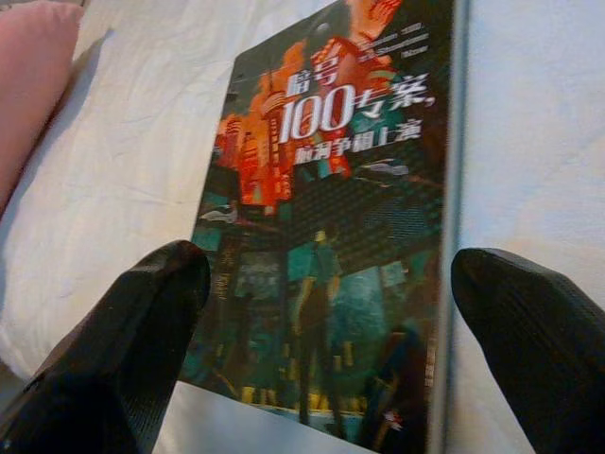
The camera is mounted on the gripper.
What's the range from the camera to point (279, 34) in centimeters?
24.9 cm
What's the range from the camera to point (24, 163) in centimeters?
50.8 cm
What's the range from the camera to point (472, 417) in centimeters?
12.1 cm
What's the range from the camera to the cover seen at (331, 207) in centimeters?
17.5 cm
